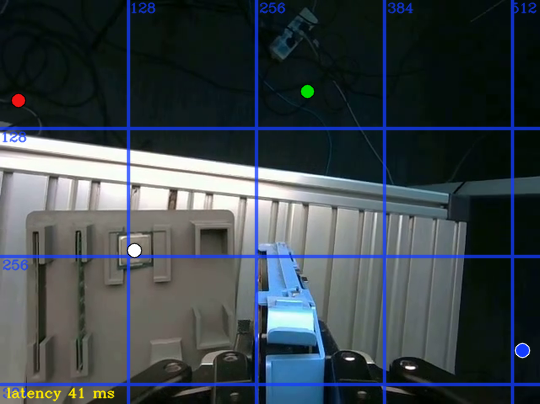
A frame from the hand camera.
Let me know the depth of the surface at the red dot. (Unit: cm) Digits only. 103.7
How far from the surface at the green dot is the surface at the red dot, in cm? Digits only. 99.0
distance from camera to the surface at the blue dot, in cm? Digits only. 169.8
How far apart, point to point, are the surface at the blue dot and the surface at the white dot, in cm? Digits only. 209.6
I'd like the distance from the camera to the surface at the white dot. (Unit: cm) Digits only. 34.4
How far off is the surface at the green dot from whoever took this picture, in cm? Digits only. 132.2
